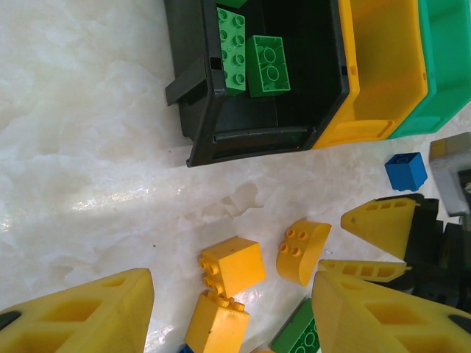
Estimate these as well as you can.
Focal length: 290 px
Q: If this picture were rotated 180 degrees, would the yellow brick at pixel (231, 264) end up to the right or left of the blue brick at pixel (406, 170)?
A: Right
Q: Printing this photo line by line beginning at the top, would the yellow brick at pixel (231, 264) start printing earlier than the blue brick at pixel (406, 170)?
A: No
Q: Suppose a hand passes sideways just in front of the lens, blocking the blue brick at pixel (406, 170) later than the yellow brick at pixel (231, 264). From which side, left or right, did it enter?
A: Left
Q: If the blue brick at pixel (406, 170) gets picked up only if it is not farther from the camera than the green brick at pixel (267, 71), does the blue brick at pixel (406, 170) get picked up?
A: No
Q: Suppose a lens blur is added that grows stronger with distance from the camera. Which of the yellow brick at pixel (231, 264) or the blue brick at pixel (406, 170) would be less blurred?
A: The yellow brick
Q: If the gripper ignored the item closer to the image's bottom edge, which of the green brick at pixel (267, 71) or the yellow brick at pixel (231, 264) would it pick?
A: The green brick
